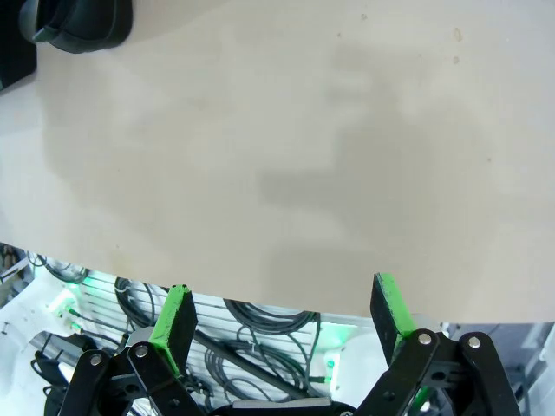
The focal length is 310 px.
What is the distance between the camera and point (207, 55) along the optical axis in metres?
0.252

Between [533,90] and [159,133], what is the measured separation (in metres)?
0.356

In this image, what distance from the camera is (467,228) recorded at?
254mm

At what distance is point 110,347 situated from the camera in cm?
75.3

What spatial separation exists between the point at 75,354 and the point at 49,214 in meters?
0.629

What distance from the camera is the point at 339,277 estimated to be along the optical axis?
0.309 meters

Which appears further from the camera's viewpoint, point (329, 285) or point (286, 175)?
point (329, 285)

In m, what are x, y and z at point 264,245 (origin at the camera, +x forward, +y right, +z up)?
(0.316, -0.014, -0.029)

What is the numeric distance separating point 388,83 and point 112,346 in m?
0.886

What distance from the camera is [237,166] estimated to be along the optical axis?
11.38 inches

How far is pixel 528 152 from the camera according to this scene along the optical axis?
0.211 m

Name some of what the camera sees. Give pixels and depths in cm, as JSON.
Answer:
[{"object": "lone shoe", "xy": [79, 21], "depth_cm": 19.1}]

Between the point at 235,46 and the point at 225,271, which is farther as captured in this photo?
the point at 225,271

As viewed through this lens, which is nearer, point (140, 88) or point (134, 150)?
point (140, 88)

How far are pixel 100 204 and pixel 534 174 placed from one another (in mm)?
481

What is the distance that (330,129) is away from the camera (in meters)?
0.254

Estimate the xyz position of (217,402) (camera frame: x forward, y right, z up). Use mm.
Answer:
(709, -159, -483)

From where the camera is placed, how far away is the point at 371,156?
25.4cm
